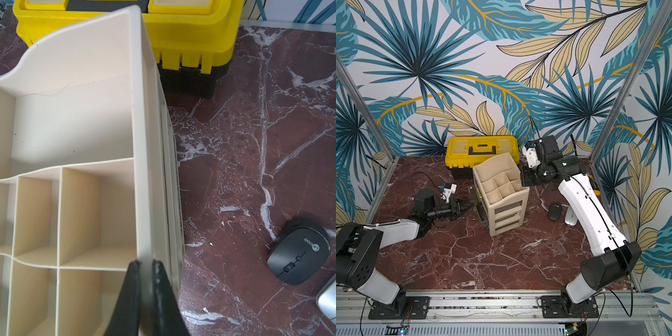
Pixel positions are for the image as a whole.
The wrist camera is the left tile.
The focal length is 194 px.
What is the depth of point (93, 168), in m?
0.134
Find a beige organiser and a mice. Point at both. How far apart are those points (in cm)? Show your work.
Beige organiser: pixel (140, 111), depth: about 10.0 cm
Mice: pixel (298, 250), depth: about 29.2 cm
Difference in the image plane: about 27.9 cm
Depth difference = 29.2 - 10.0 = 19.2 cm
Straight-line distance = sqrt(difference in the image plane^2 + depth difference^2) = sqrt(27.9^2 + 19.2^2) = 33.9 cm
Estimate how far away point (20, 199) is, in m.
0.146
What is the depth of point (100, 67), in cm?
16.3
